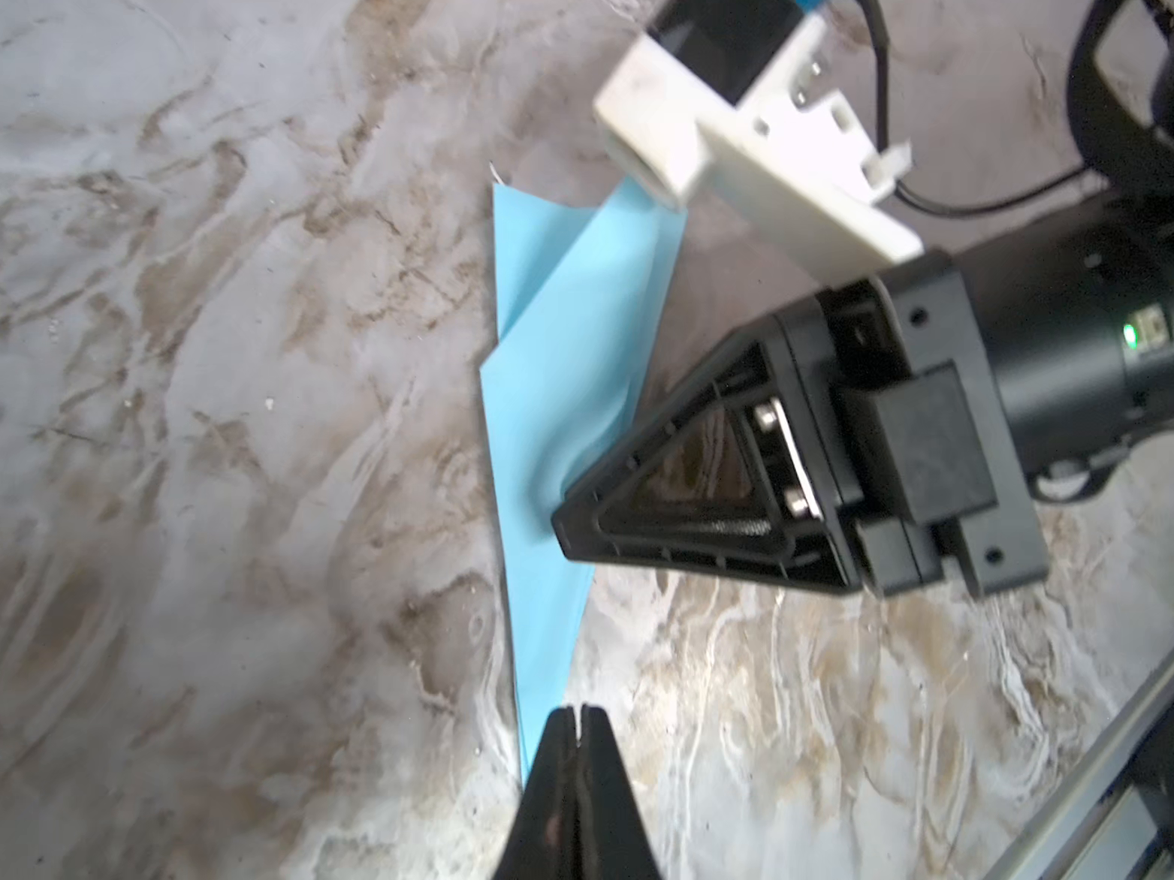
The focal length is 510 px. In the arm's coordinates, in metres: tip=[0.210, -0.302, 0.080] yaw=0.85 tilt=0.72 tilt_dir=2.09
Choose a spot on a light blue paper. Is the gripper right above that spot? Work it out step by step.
Light blue paper: at (584, 268)
Where the gripper would land: (514, 673)
Offset right in the picture ~ 0.020 m
Offset up in the picture ~ 0.128 m
Picture right, in the arm's axes = (cos(yaw), sin(yaw)) = (cos(0.85), sin(0.85)) = (0.660, 0.751)
Picture up, in the arm's axes = (-sin(yaw), cos(yaw)) = (-0.751, 0.660)
Move = offset right * picture right + offset up * picture up = 0.020 * (0.660, 0.751) + 0.128 * (-0.751, 0.660) = (-0.083, 0.100) m
Goal = tip + move = (0.210, -0.302) + (-0.083, 0.100) = (0.127, -0.202) m
Distance to move = sqrt((-0.083)**2 + 0.100**2) = 0.130 m
Lined up (within 0.02 m)? 0.130 >= 0.02, so no
